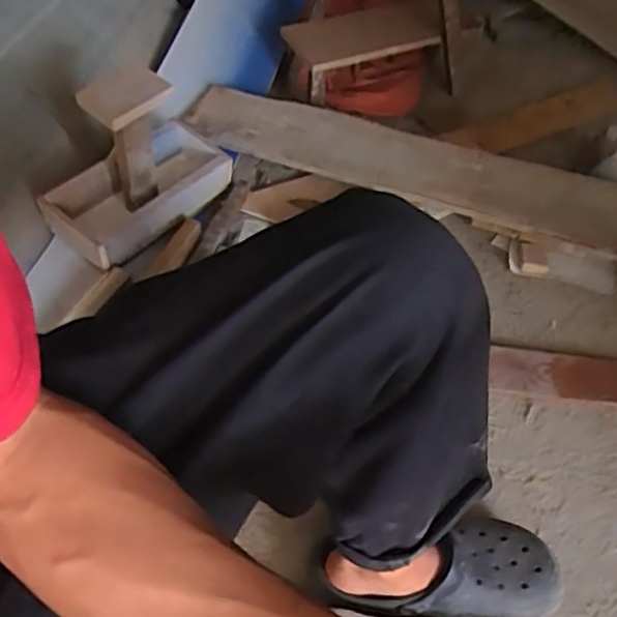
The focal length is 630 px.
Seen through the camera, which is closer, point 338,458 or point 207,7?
point 338,458

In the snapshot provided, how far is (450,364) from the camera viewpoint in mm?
366

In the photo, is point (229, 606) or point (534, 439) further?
point (534, 439)

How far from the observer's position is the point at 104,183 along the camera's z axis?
100.2 cm

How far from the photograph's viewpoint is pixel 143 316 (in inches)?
14.51

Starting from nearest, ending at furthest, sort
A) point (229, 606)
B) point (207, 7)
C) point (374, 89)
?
point (229, 606)
point (207, 7)
point (374, 89)

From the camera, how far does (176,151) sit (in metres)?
1.088

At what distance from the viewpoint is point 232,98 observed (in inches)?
45.59

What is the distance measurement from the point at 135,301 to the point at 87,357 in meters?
0.043

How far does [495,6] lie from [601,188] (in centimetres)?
74.7

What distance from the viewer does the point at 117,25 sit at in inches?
46.29

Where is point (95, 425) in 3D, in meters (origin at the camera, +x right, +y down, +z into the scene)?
(-0.108, 0.060, 0.319)

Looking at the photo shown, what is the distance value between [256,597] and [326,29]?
1.150 m

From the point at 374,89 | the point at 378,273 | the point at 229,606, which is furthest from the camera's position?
the point at 374,89

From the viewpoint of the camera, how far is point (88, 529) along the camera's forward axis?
28.5cm

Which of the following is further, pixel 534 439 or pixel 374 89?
pixel 374 89

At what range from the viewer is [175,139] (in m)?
1.076

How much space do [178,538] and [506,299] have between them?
0.822 m

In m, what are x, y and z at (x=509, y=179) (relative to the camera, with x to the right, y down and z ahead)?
(0.335, -0.214, 1.048)

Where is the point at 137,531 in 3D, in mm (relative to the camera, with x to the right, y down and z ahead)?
(-77, 101, 285)

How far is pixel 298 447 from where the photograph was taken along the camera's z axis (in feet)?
1.281

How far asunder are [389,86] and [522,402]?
79.2 cm

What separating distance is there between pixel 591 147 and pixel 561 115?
0.395ft
